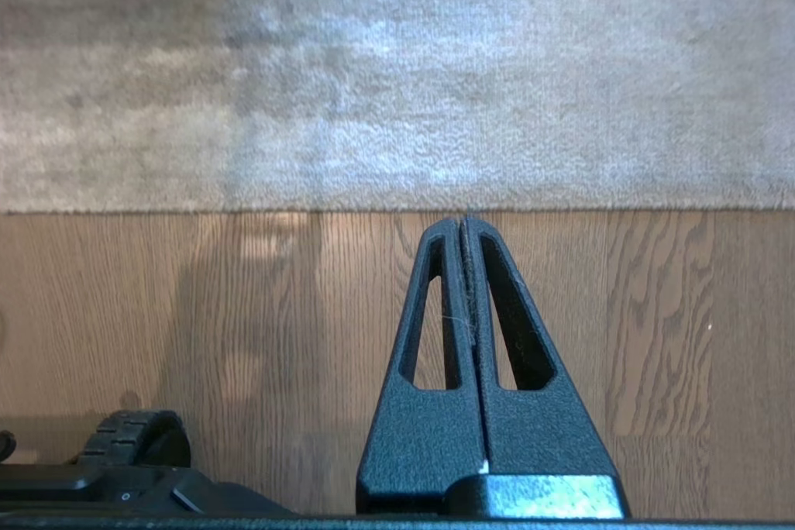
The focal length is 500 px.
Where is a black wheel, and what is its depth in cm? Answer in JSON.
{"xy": [140, 438], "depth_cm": 50.7}
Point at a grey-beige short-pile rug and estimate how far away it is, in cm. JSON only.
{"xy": [212, 91], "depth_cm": 58.1}
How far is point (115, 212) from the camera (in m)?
0.594
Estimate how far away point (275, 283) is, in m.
0.598
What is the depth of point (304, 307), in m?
0.598
